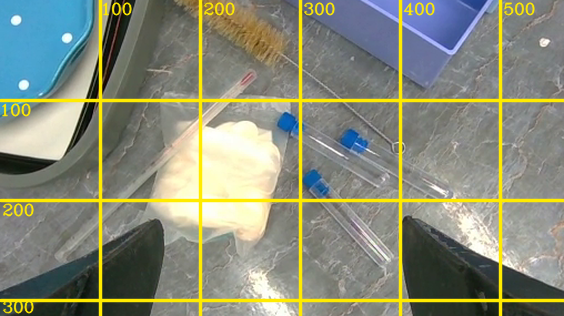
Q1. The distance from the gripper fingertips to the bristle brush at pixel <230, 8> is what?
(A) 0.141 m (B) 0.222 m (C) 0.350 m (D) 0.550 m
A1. (B)

